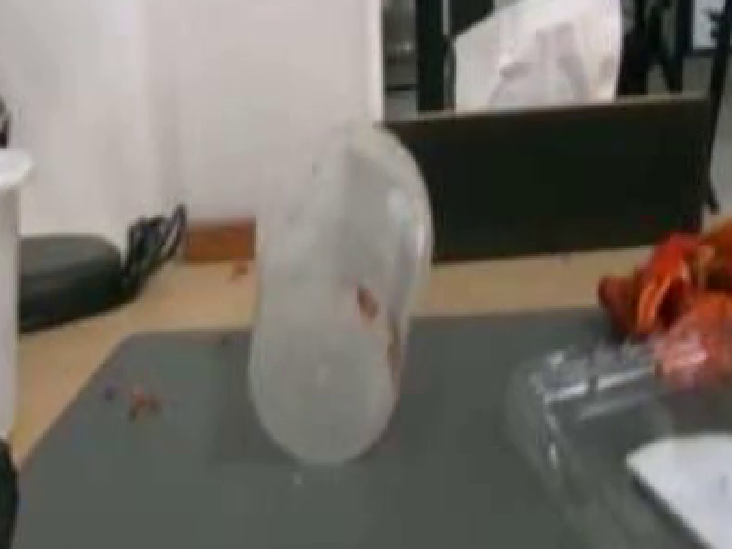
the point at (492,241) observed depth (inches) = 25.6
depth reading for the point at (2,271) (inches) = 15.2
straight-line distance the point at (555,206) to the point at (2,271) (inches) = 15.5
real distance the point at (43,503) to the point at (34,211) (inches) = 16.4
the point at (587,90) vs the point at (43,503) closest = point at (43,503)
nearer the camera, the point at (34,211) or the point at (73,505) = point at (73,505)
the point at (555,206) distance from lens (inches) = 25.6
